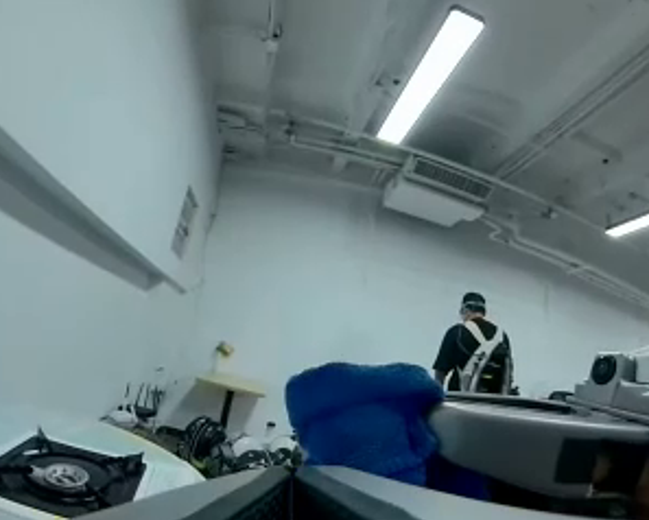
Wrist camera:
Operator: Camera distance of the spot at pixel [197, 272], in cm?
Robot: ~306.4 cm
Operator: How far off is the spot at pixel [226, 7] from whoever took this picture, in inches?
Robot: ~72.8 in
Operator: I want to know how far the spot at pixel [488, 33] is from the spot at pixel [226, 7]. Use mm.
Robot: ~1768 mm
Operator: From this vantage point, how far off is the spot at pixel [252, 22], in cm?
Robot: ~196.4 cm
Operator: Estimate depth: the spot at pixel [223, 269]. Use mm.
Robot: ~3210 mm
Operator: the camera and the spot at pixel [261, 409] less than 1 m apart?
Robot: no
